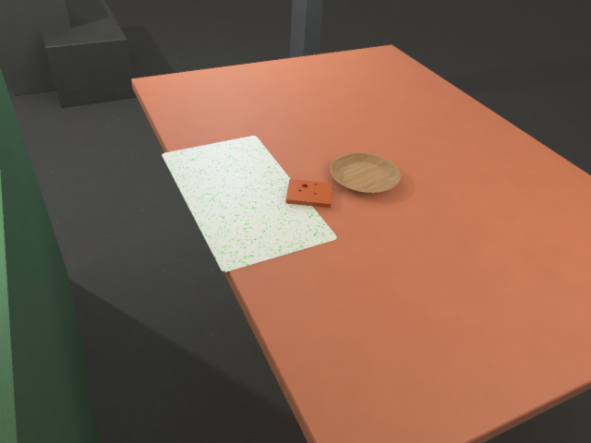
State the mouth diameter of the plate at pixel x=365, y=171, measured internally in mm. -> roughly 139 mm
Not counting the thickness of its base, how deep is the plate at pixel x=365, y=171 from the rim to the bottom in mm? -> roughly 12 mm
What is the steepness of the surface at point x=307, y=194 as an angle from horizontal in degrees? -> roughly 0 deg
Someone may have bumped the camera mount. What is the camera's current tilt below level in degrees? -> roughly 40 deg
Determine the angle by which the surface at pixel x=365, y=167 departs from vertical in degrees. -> roughly 90 deg
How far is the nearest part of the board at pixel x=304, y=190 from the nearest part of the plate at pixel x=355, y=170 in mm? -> roughly 10 mm
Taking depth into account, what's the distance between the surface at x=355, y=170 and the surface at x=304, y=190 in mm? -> roughly 143 mm
